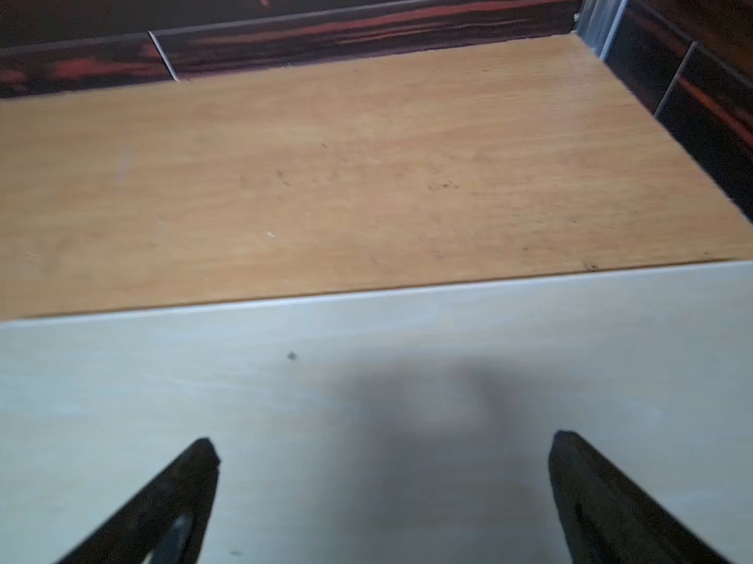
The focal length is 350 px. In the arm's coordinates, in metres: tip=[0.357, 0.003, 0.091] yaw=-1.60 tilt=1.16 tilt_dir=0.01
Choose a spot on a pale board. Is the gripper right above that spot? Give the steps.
Pale board: pixel (358, 373)
Spot straight below the gripper: (397, 500)
Gap right in the picture: about -0.019 m
Gap up in the picture: about 0.053 m
Picture right, in the arm's axes = (cos(yaw), sin(yaw)) = (cos(-1.60), sin(-1.60)) = (-0.029, -1.000)
Picture up, in the arm's axes = (-sin(yaw), cos(yaw)) = (1.000, -0.029)
Move = gap right * picture right + gap up * picture up = -0.019 * (-0.029, -1.000) + 0.053 * (1.000, -0.029) = (0.054, 0.017) m
New position = tip + move = (0.357, 0.003) + (0.054, 0.017) = (0.411, 0.020) m
Length of the move = sqrt(0.054^2 + 0.017^2) = 0.057 m
Lined up (within 0.02 m)? 0.057 >= 0.02, so no
